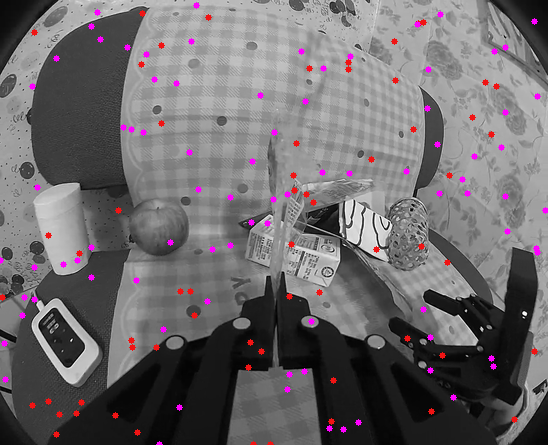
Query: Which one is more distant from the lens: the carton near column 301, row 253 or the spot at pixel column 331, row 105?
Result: The spot at pixel column 331, row 105
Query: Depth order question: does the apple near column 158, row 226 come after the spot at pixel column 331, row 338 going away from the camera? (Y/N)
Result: Y
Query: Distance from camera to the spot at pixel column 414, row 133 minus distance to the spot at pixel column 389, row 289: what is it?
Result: 16.5cm
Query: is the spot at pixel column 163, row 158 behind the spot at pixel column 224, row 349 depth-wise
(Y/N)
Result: Y
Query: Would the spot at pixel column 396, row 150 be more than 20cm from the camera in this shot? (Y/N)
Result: Y
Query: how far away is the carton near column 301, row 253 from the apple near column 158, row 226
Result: 16.9cm
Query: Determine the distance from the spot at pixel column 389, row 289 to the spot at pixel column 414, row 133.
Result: 37.7cm
